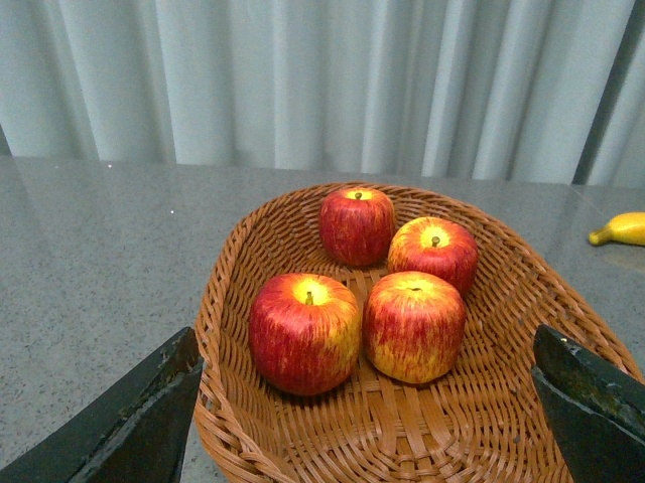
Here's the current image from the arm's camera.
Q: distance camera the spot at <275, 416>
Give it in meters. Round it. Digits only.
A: 0.24
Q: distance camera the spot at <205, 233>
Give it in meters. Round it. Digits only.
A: 0.45
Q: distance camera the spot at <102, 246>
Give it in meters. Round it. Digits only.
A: 0.43
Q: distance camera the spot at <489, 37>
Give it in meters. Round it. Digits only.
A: 0.57
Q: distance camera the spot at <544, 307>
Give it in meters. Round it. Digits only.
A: 0.27
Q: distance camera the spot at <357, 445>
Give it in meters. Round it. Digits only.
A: 0.22
